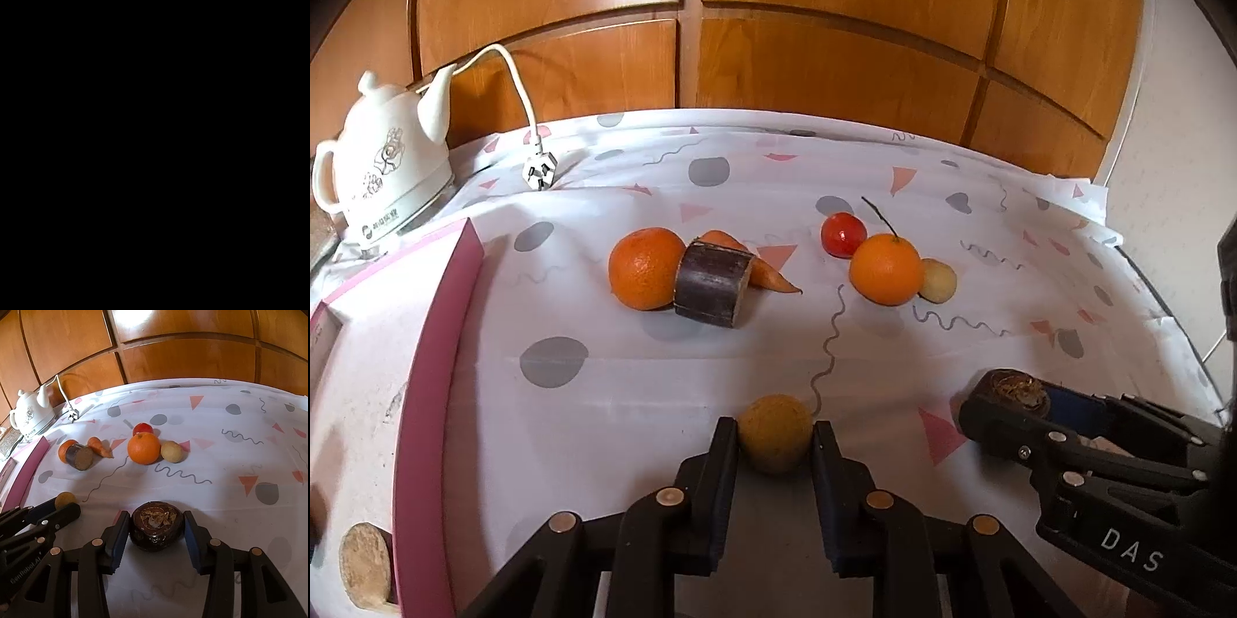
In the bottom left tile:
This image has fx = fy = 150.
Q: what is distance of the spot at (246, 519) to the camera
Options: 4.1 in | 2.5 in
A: 4.1 in
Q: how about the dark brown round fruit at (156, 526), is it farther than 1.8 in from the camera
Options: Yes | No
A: Yes
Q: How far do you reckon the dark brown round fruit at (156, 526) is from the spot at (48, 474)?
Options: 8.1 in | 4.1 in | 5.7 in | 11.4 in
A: 8.1 in
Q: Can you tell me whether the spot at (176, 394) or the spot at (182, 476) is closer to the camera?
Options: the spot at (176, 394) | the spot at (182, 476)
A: the spot at (182, 476)
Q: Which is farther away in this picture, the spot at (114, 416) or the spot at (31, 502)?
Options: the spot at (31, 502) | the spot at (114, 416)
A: the spot at (114, 416)
